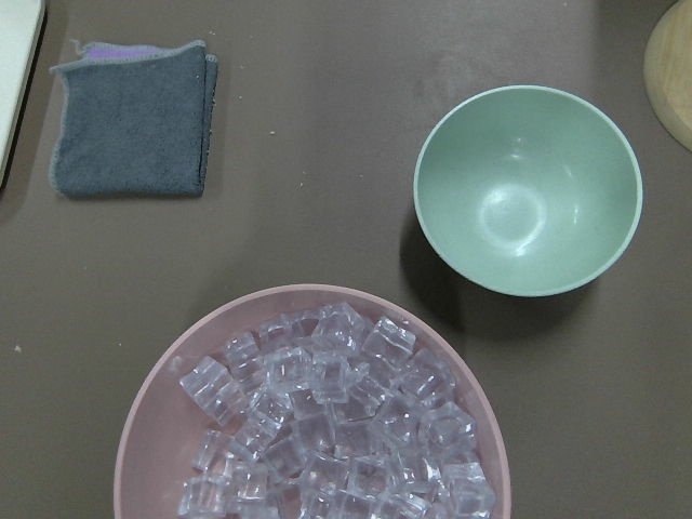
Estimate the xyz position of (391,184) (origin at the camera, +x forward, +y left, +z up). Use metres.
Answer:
(0.375, -0.033, 0.055)

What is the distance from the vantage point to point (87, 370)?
1.227ft

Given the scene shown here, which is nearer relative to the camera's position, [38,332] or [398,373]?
[398,373]

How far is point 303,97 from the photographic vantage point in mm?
398

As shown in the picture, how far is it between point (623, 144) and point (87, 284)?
0.390 meters

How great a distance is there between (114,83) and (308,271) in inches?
8.96

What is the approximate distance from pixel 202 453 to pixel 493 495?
17.4cm

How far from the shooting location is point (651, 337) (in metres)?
0.333

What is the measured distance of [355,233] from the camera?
14.60 inches

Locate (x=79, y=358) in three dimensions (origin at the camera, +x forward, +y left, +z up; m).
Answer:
(0.376, 0.202, -0.076)

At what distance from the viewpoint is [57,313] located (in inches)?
15.18

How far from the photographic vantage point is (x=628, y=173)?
0.304 metres

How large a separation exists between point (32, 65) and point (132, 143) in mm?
133

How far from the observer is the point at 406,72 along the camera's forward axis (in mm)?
392

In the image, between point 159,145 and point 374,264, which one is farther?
point 159,145

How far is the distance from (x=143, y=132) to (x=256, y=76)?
0.101 m

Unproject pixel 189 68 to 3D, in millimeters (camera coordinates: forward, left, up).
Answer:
(402, 127, 153)

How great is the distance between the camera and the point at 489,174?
0.359m

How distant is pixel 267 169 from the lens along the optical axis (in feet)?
1.277

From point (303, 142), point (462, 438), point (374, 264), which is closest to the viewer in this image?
point (462, 438)

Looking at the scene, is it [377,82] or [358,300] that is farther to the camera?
[377,82]

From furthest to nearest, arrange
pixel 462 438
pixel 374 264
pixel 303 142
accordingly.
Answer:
pixel 303 142 → pixel 374 264 → pixel 462 438

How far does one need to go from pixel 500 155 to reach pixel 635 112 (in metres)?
0.107
